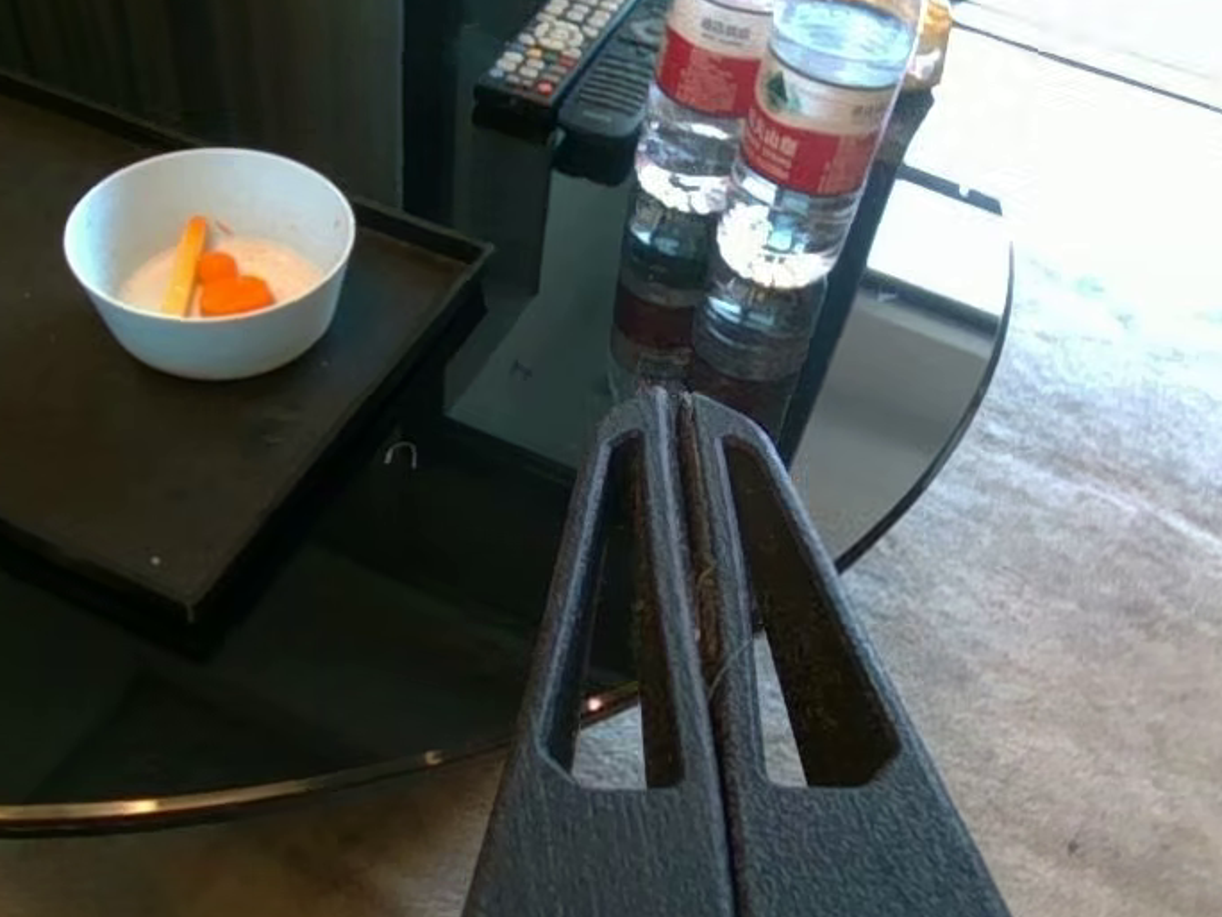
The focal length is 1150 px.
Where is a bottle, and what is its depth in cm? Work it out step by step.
Location: (845, 22)
Opposite edges: (753, 100), (877, 145)
Span in the image = √((877 - 753)² + (145 - 100)²) = 132 px
Actual span ≈ 6.2 cm
Distance = focal length · actual span / span in the image = 1150 · 6.2 / 132 = 54.0 cm
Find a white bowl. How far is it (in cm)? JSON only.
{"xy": [259, 195], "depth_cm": 54.2}
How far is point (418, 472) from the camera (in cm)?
48.8
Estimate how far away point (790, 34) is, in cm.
51.5
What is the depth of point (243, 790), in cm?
38.5
